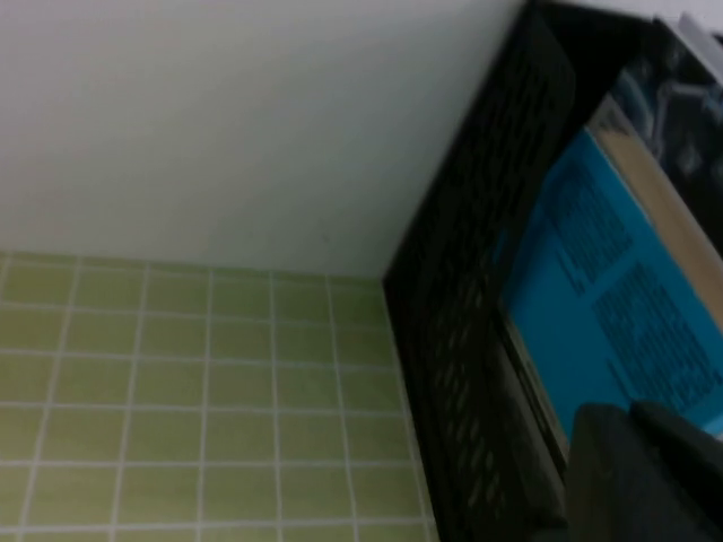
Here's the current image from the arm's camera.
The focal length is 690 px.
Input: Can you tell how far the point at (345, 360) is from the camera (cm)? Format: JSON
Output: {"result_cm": 55.2}
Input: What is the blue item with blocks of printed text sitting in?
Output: A black mesh holder
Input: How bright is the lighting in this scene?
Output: Quite dim
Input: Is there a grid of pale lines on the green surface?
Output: Yes, pale lines cross the green surface in a grid.
